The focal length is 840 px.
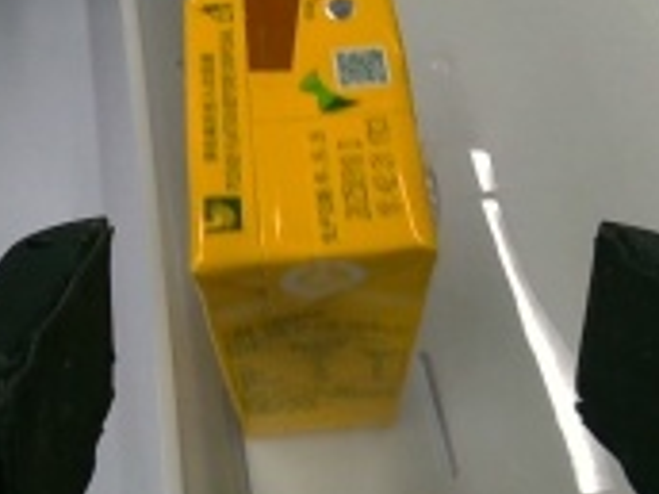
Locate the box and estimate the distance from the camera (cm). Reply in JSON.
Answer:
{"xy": [312, 174], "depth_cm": 14.0}

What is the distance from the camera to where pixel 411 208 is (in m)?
0.14

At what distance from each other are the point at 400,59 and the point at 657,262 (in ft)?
0.25

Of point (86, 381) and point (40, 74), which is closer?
point (86, 381)

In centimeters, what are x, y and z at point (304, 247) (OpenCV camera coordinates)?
(-0.4, 0.0, 13.4)

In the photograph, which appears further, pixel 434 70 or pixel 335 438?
pixel 434 70

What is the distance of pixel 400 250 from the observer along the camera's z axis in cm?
13.6

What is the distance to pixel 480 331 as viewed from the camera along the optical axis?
245 millimetres

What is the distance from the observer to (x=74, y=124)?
0.28 m

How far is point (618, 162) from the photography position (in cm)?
27.3

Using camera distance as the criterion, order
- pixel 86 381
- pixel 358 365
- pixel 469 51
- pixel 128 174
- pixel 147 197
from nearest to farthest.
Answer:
pixel 86 381 → pixel 358 365 → pixel 147 197 → pixel 128 174 → pixel 469 51

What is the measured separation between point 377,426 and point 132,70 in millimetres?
122

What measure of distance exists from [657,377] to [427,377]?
154 mm

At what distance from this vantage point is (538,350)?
0.798ft

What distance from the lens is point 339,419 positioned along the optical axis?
215 mm

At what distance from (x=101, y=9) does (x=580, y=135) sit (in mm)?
174

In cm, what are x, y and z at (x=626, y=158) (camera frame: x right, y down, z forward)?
(9.4, -2.8, 27.3)

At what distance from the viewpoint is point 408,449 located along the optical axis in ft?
0.75
